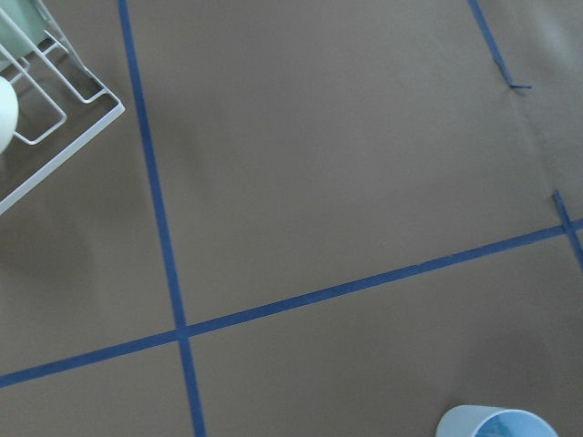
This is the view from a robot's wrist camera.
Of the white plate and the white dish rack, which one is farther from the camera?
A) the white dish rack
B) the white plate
A

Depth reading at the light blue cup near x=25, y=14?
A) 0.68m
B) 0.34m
B

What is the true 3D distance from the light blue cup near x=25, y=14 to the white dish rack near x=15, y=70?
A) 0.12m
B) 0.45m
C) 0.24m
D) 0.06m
A

